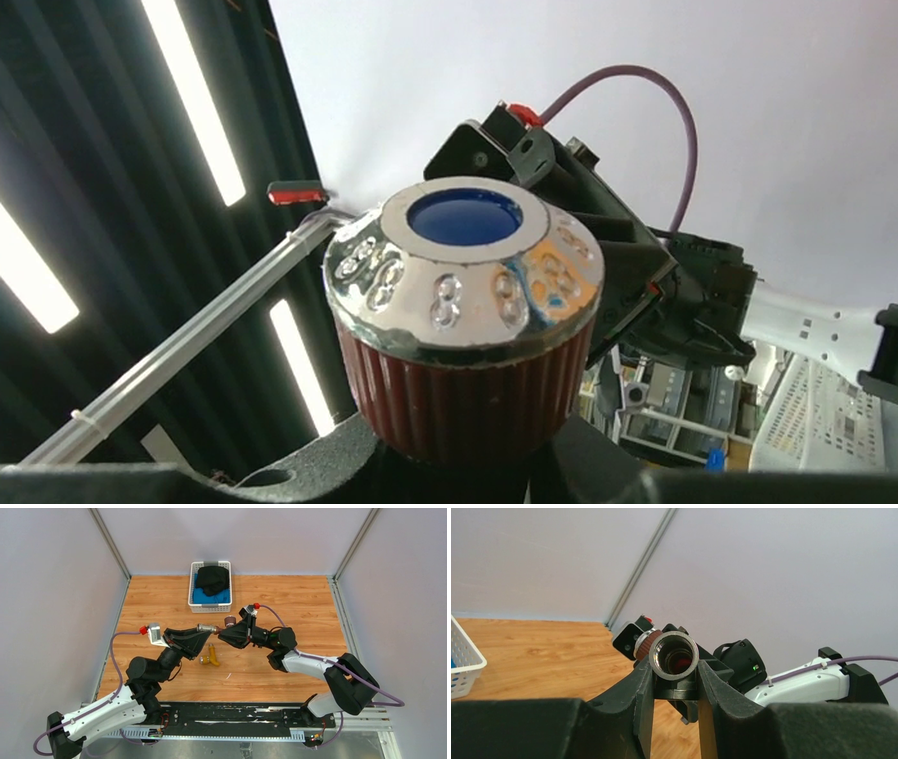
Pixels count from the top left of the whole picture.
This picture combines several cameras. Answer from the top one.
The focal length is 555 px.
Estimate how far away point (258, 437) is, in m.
3.483
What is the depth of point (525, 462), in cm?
9.4
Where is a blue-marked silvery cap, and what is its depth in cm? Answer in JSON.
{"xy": [466, 216], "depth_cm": 8.4}
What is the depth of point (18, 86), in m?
2.010
